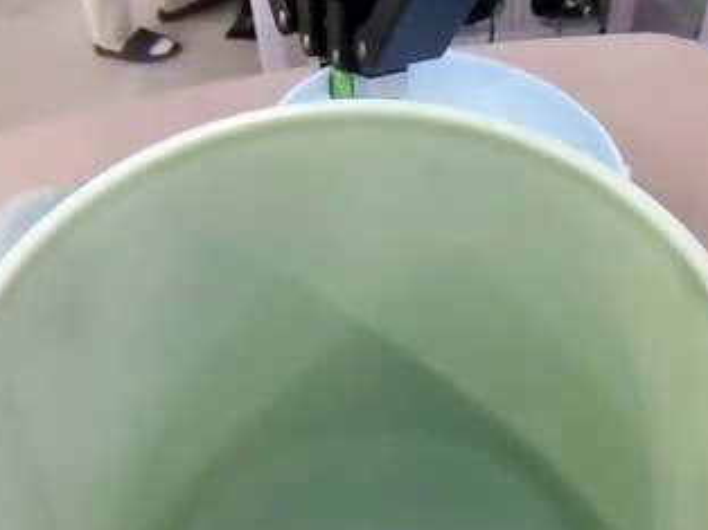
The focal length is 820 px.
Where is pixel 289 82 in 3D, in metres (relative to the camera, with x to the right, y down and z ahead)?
(-0.041, -0.116, 0.511)

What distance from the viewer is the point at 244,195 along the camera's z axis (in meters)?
0.121

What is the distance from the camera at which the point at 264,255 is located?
5.05 inches

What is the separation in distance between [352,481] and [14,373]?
78 millimetres

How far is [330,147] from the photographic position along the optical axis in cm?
12.0

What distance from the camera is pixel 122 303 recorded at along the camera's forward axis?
118mm

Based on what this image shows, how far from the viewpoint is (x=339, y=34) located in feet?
0.831

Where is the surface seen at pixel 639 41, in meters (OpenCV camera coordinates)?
(0.190, -0.158, 0.526)

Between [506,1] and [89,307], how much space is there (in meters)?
1.942

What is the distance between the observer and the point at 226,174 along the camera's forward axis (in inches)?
4.64

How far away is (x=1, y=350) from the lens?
0.329 feet

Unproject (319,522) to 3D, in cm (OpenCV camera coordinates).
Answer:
(-0.8, 5.2, 16.3)

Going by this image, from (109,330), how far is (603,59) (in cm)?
46.3

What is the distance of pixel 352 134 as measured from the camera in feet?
0.390

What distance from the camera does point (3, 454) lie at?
0.099 m
